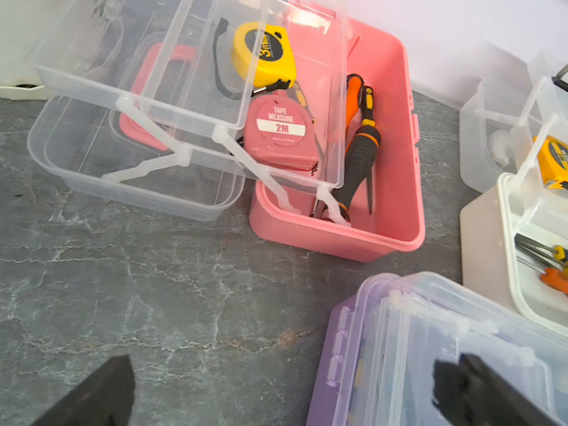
right of the claw: the pink toolbox @ column 360, row 239? Yes.
How far must the end effector move forward until its tips are level with the pink toolbox @ column 360, row 239? Answer in a sentence. In the pointing direction, the distance still to close between the jaws and the pink toolbox @ column 360, row 239 is 16.4 cm.
